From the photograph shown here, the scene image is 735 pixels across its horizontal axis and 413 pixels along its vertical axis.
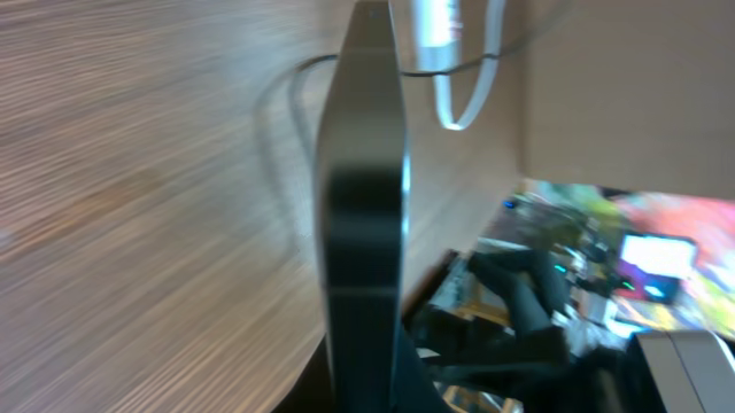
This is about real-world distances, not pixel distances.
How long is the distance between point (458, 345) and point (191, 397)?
0.342 m

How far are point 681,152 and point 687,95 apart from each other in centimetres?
10.9

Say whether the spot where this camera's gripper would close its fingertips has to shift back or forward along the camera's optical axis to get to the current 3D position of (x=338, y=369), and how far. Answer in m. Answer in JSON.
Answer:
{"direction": "back", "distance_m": 0.037}

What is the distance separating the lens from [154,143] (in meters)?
0.243

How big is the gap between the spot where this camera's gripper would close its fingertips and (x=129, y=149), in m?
0.214

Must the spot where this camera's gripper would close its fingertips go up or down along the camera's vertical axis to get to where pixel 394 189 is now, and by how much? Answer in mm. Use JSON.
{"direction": "up", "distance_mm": 36}

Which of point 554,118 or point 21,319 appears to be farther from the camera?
point 554,118

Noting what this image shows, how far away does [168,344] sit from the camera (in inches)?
10.93

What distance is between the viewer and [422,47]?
45.7 cm

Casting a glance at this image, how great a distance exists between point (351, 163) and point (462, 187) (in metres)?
0.621

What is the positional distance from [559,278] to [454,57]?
1622 mm

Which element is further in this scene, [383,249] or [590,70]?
[590,70]

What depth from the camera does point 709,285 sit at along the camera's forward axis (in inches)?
84.54

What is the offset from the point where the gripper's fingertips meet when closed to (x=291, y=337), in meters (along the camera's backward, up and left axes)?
(-0.285, -0.099, 0.078)

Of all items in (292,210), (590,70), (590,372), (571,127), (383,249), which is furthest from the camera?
(571,127)

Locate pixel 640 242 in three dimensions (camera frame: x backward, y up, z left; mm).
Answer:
(-2208, -209, -1631)

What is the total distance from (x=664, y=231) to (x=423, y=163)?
95.16 inches

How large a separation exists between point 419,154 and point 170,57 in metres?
0.335

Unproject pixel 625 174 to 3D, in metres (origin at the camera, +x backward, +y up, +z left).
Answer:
(-0.783, 0.070, -0.546)

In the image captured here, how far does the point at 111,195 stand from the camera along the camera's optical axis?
23.0cm

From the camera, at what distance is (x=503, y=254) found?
1.965 metres

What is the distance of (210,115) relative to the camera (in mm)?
269

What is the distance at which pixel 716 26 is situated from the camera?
1.948ft

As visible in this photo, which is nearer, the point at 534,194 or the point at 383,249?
the point at 383,249

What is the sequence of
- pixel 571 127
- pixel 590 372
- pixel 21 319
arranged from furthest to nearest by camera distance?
pixel 571 127 > pixel 21 319 > pixel 590 372

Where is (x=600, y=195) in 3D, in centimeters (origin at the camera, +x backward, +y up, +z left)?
(-234.3, 7.8, -147.1)

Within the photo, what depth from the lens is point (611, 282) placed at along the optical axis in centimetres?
199.9
